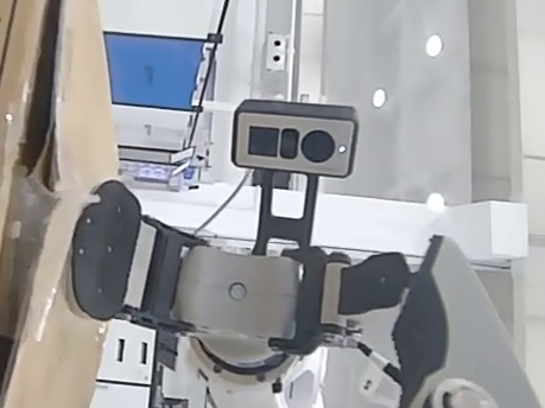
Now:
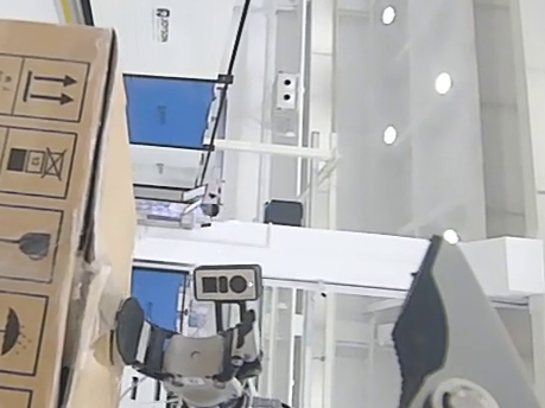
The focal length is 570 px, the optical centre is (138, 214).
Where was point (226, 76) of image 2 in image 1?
[215, 35]
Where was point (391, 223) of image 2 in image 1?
[377, 186]
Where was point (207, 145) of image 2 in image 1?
[195, 106]
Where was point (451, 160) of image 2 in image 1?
[439, 124]
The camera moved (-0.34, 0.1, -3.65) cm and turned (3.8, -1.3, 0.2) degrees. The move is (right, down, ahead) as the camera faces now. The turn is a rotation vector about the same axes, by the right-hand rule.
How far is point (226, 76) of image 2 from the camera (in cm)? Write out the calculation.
Same point in image 1: (215, 35)
Lens distortion: small
Without the rotation = (215, 35) rotated by (-3.8, 1.3, -0.2) degrees = (226, 75)
Disparity in y = 75 − 76 = -1 px, too small to triangulate
Depth ≈ 383.5 cm
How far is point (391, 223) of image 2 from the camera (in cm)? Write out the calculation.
Same point in image 1: (377, 186)
Lens distortion: small
Without the rotation = (377, 186) rotated by (-3.8, 1.3, -0.2) degrees = (392, 223)
Disparity in x = 392 − 391 = 1 px, too small to triangulate
Depth ≈ 592.4 cm
